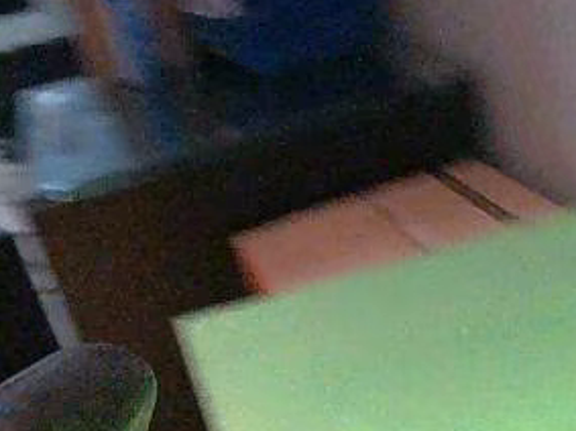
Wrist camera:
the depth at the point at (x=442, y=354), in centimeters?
Estimated at 48.7 cm.
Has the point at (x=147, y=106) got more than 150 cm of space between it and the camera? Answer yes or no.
No.
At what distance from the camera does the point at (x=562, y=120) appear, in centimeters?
82.3 cm.
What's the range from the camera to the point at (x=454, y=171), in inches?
Maybe 36.7 in.
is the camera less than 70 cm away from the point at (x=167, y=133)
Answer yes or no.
No.
